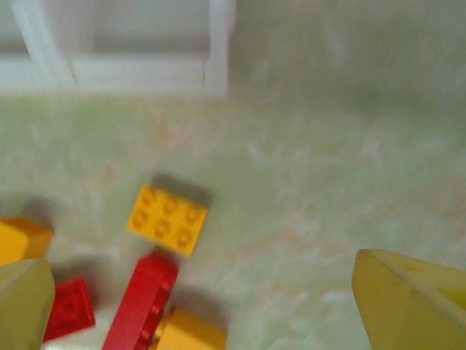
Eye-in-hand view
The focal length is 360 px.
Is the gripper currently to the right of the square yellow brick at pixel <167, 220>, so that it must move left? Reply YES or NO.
YES
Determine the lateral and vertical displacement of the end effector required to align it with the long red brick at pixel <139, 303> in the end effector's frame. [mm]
36 to the left, 115 down
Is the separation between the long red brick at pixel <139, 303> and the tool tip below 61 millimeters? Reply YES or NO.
NO
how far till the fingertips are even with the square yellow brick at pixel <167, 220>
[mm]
122
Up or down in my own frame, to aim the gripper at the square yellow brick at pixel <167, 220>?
down
